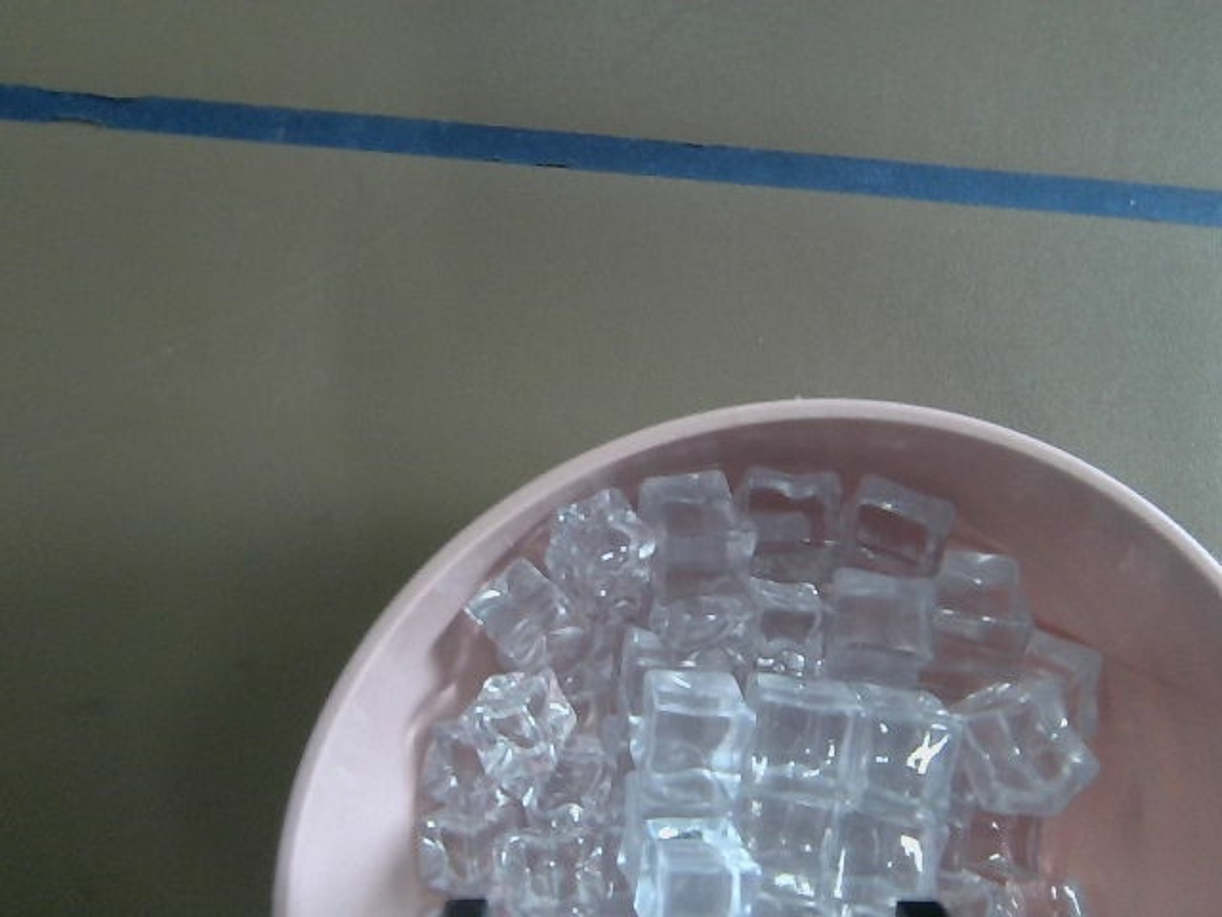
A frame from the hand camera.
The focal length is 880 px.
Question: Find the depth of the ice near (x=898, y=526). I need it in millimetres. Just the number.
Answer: 211

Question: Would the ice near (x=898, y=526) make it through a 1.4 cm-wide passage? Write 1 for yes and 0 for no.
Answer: 0

